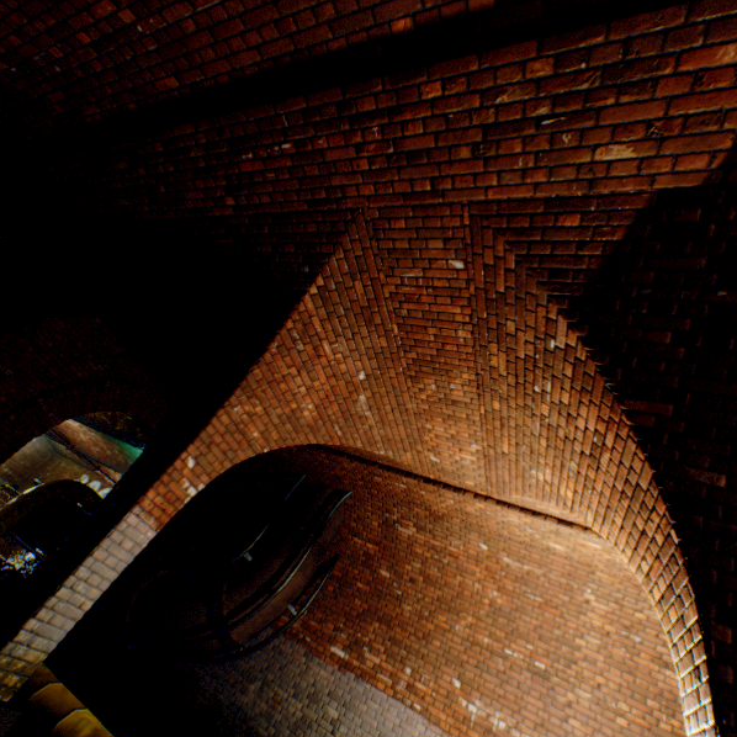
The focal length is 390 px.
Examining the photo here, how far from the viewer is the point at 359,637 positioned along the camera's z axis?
6.96 metres

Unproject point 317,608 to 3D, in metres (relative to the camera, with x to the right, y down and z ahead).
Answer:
(-0.98, 4.58, 7.50)

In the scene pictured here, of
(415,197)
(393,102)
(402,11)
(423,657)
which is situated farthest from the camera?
(423,657)

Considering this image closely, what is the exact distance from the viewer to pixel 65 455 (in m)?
28.6

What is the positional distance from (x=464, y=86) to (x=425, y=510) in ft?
19.8

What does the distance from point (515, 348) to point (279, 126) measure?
8.67ft

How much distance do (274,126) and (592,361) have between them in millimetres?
2982

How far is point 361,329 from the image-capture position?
4.27 metres

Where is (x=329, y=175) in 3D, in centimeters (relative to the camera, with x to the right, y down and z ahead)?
(-31, -154, 317)

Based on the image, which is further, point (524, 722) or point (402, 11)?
point (524, 722)

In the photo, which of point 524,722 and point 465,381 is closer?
point 465,381

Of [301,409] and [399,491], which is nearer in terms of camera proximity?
[301,409]

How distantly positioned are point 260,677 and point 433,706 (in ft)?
10.0

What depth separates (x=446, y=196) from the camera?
9.32ft

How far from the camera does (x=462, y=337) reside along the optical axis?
3.81m

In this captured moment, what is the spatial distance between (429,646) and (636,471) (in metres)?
5.57

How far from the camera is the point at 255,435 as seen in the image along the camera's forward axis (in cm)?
484

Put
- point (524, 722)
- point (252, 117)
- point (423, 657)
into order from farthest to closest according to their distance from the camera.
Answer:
point (423, 657) → point (524, 722) → point (252, 117)

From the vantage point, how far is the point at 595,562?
17.1 ft

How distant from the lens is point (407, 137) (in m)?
2.70

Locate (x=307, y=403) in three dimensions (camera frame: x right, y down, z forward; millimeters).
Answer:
(-759, 437, 4925)

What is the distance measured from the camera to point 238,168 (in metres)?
3.56

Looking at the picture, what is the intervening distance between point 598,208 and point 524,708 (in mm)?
6870
